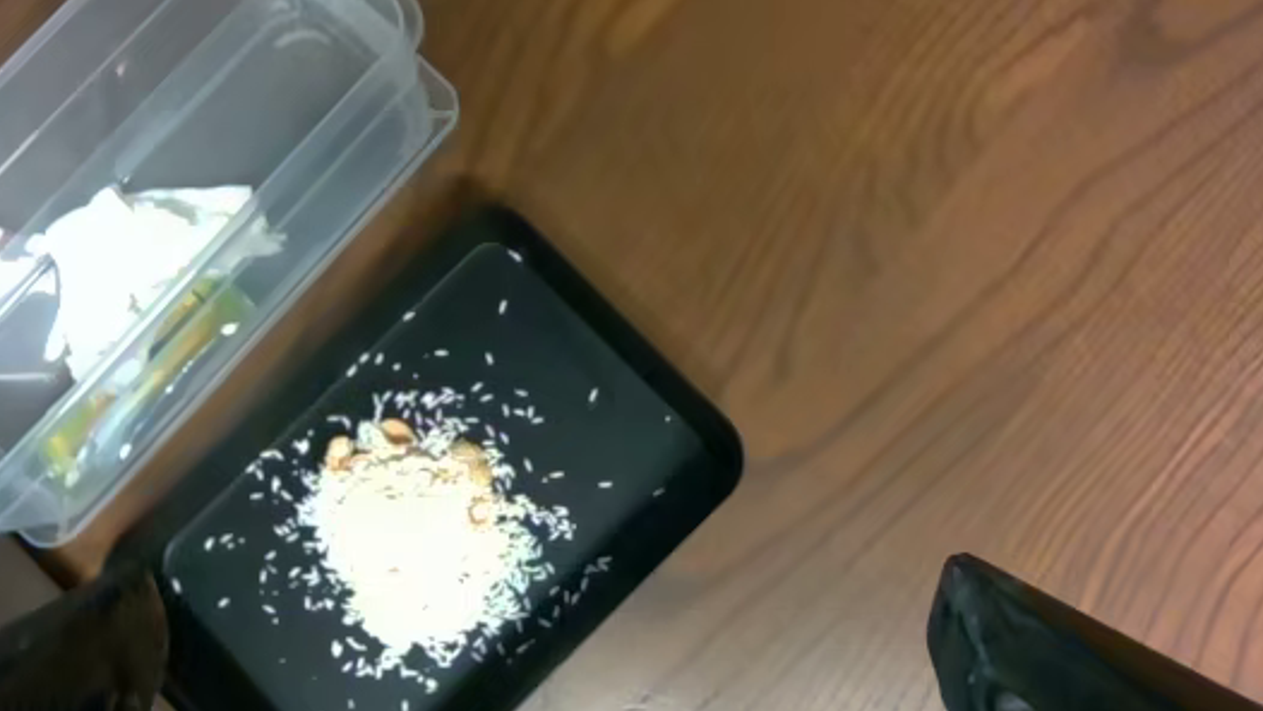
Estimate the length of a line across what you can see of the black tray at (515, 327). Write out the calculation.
Real size ≈ 20.0 cm
Edges: (279, 392), (554, 667)
Size in pixels = sqrt((554 - 279)^2 + (667 - 392)^2) = 389 px
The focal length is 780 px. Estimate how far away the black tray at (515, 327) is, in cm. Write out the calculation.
Depth = focal length * real size / size in pixels = 780 * 20.0 / 389 = 40.1 cm
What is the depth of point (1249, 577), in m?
0.376
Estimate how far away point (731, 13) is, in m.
0.433
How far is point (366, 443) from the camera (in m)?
0.407
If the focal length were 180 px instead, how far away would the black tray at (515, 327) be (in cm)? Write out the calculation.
Depth = focal length * real size / size in pixels = 180 * 20.0 / 389 = 9.3 cm
